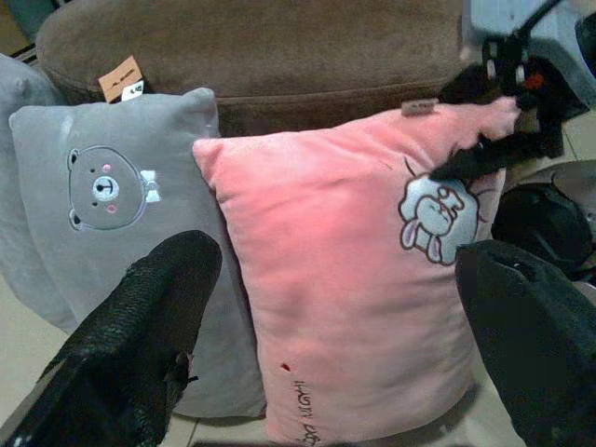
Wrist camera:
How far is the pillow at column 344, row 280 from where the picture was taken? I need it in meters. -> Roughly 0.326 meters from the viewpoint.
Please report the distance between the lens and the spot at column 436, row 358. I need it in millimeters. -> It's about 360 millimeters away.
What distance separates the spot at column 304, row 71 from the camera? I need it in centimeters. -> 34.8 centimeters, roughly.
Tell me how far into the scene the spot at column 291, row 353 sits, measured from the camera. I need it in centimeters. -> Approximately 37.7 centimeters.
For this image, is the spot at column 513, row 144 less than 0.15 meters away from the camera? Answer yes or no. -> no
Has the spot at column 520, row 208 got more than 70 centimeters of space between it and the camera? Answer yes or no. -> no
